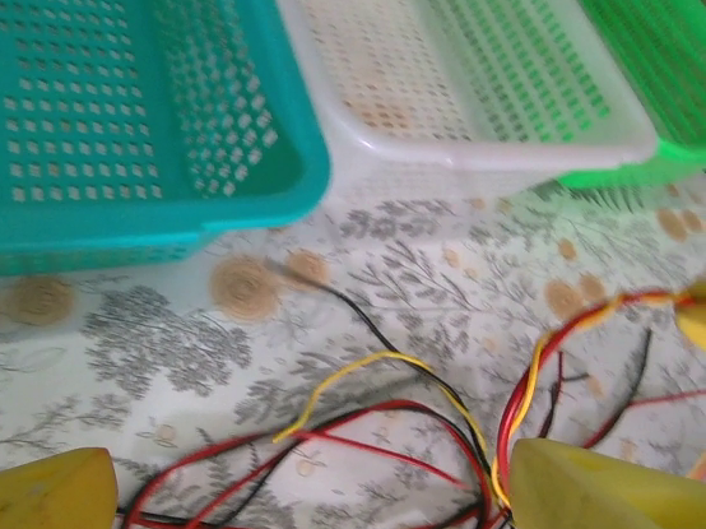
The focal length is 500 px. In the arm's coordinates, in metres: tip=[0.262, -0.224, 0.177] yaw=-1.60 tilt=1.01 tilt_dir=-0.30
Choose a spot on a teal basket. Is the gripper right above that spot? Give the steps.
Teal basket: pixel (84, 123)
Spot straight below the gripper: (172, 521)
Offset right in the image ≈ -0.077 m
Offset up in the image ≈ 0.212 m
Image right, in the arm's axes = (cos(yaw), sin(yaw)) = (cos(-1.60), sin(-1.60)) = (-0.029, -1.000)
Image up, in the arm's axes = (-sin(yaw), cos(yaw)) = (1.000, -0.029)
Move = offset right × image right + offset up × image up = -0.077 × (-0.029, -1.000) + 0.212 × (1.000, -0.029) = (0.214, 0.071) m
New position = tip + move = (0.262, -0.224) + (0.214, 0.071) = (0.476, -0.153) m
Length of the move = √(0.214² + 0.071²) = 0.225 m
Lined up (within 0.02 m)? 0.225 ≥ 0.02, so no
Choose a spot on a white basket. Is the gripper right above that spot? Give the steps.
White basket: pixel (458, 88)
Spot straight below the gripper: (172, 521)
Offset right in the image ≈ 0.208 m
Offset up in the image ≈ 0.351 m
Image right, in the arm's axes = (cos(yaw), sin(yaw)) = (cos(-1.60), sin(-1.60)) = (-0.029, -1.000)
Image up, in the arm's axes = (-sin(yaw), cos(yaw)) = (1.000, -0.029)
Move = offset right × image right + offset up × image up = 0.208 × (-0.029, -1.000) + 0.351 × (1.000, -0.029) = (0.345, -0.218) m
New position = tip + move = (0.262, -0.224) + (0.345, -0.218) = (0.607, -0.442) m
Length of the move = √(0.345² + (-0.218)²) = 0.408 m
Lined up (within 0.02 m)? 0.408 ≥ 0.02, so no
